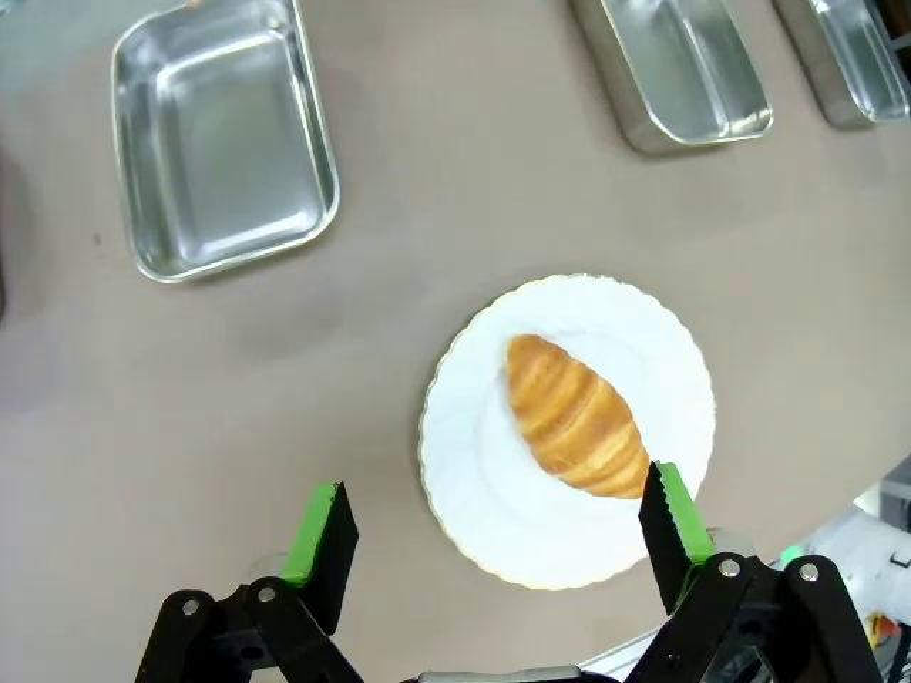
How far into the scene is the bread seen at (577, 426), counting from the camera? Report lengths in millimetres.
It's about 310 millimetres away.

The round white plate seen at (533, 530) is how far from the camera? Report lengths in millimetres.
I'd say 345 millimetres.

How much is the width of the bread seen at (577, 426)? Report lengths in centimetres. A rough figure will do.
Probably around 7 centimetres.

